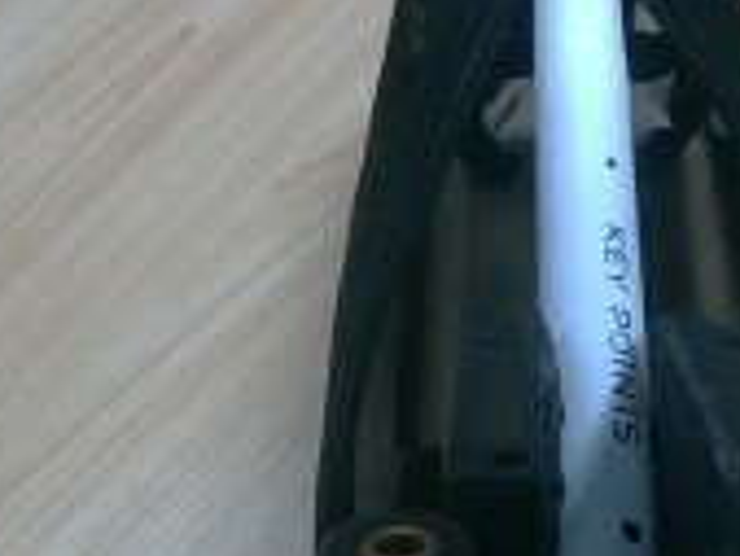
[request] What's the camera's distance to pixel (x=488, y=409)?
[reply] 85 millimeters
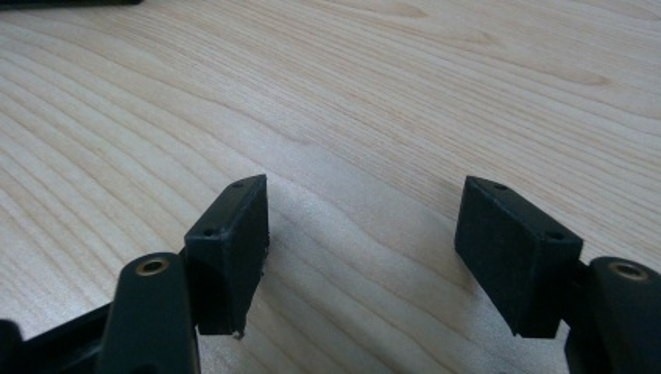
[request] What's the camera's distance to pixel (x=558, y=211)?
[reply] 112 millimeters
